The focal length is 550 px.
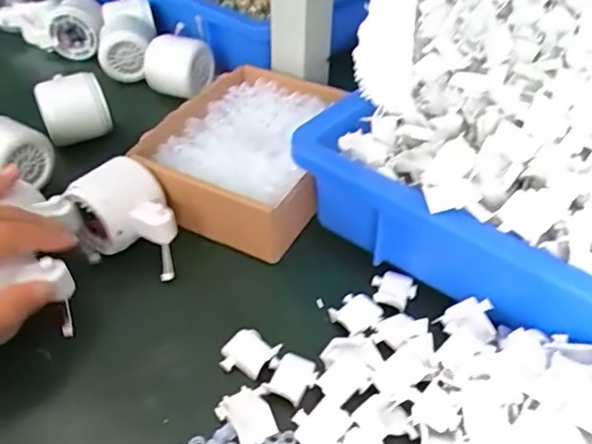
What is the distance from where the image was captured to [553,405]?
0.28 meters

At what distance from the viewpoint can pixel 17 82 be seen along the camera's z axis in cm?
61.3

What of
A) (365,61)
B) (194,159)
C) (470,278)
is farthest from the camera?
(194,159)

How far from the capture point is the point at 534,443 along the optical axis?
0.28 meters

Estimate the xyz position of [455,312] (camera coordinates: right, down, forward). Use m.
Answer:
(0.102, 0.058, 0.350)

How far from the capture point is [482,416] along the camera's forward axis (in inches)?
11.64

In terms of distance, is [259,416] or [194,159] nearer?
[259,416]

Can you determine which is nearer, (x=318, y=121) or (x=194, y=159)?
(x=318, y=121)

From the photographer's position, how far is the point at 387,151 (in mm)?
387

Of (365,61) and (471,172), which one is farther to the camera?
(365,61)

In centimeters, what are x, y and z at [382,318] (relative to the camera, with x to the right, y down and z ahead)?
(5.7, 6.4, 36.2)

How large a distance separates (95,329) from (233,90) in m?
0.24

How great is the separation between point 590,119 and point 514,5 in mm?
103

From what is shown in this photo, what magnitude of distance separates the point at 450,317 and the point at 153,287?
203mm

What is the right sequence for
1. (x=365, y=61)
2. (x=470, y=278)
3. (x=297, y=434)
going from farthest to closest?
(x=365, y=61)
(x=470, y=278)
(x=297, y=434)

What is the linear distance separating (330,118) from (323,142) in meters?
0.04

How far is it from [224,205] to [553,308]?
0.22 m

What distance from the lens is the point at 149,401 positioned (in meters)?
0.32

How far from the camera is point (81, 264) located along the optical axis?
1.211 feet

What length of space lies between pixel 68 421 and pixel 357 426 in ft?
0.53

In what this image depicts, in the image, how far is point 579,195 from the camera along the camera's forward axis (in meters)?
0.32

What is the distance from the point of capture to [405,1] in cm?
37.9

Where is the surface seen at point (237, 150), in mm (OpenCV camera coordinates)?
(-49, -59, 455)
